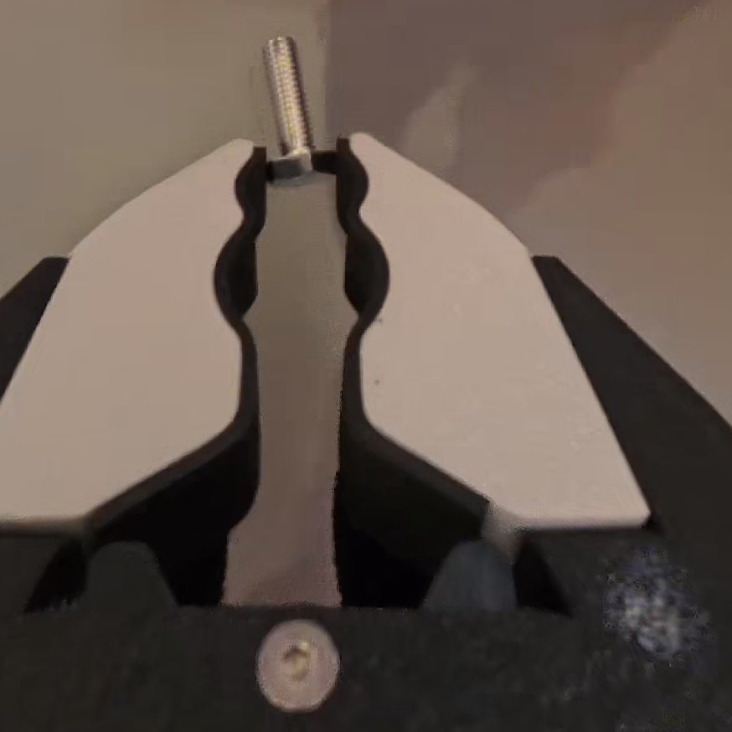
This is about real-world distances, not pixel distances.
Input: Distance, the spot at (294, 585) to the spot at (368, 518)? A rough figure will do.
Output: 15 cm.
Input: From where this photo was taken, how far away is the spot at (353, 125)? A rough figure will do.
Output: 23 cm.
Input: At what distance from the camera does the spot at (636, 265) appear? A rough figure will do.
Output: 23 cm.
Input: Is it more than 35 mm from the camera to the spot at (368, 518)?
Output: Yep.
